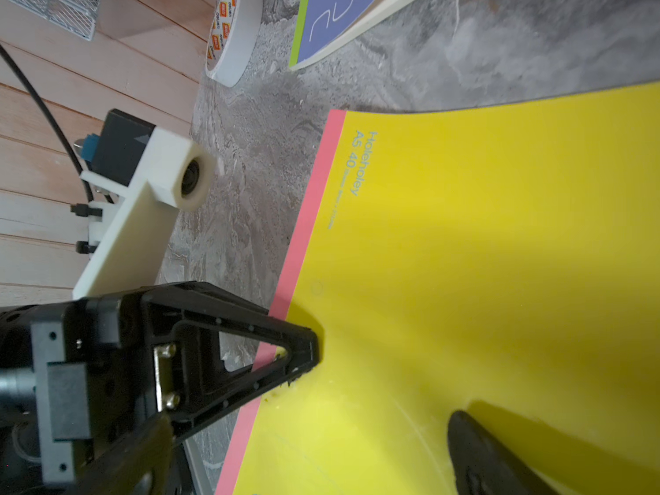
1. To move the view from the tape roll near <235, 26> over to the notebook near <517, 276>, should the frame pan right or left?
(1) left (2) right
2
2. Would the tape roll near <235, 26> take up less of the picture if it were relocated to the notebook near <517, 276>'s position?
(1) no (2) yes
1
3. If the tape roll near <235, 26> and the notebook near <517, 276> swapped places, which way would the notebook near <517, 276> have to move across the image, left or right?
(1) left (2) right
1
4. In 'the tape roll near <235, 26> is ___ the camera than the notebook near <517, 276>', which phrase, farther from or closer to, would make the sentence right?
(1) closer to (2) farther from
2
